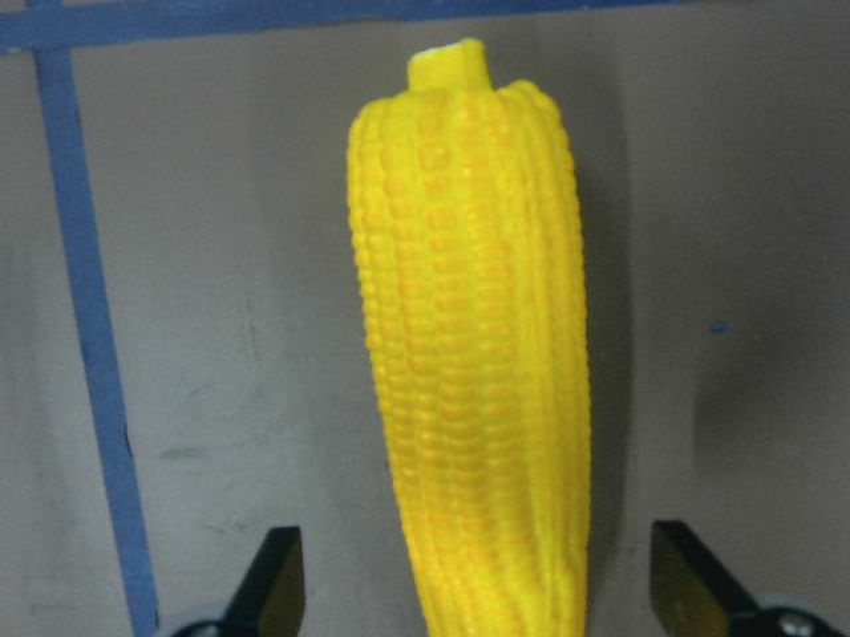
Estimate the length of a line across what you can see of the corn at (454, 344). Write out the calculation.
Real size ≈ 4.9 cm
Opposite edges: (371, 353), (585, 331)
Size in the image = √((585 - 371)² + (353 - 331)²) = 215 px
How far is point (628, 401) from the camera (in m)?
0.176
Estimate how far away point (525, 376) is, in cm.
13.2
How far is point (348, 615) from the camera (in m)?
0.194
